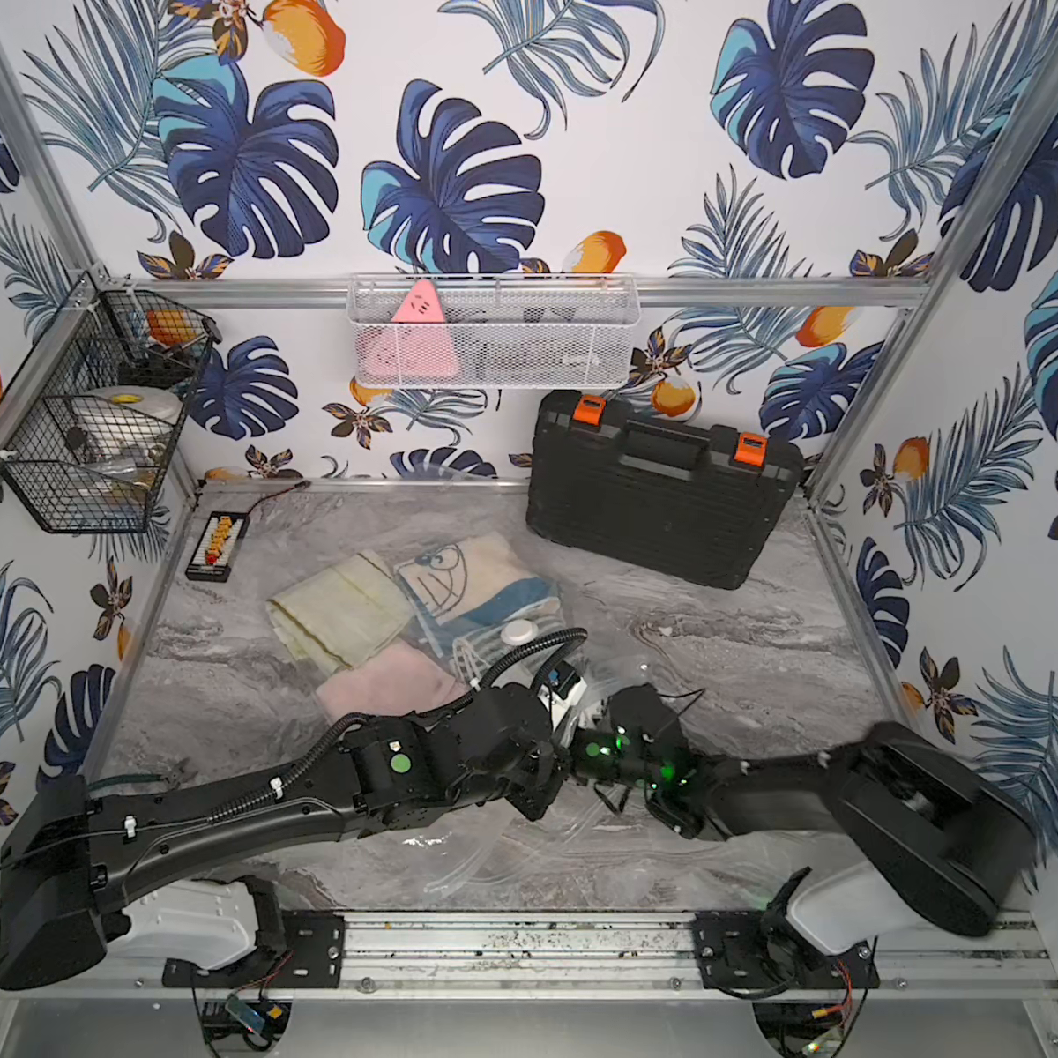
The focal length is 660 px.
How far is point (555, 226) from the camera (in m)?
0.895
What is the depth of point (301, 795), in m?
0.476
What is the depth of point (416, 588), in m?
1.038
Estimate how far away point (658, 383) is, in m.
1.100
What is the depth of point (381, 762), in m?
0.511
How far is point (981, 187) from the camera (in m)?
0.836
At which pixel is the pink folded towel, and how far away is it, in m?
(380, 686), 0.921 m
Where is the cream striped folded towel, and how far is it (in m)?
(352, 607), 1.029 m
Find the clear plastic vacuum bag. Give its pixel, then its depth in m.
(423, 623), 1.019 m
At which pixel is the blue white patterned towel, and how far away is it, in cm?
(480, 601), 103.5 cm
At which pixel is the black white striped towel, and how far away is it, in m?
(473, 655), 0.953 m
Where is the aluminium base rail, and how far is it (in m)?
(404, 953), 0.771 m
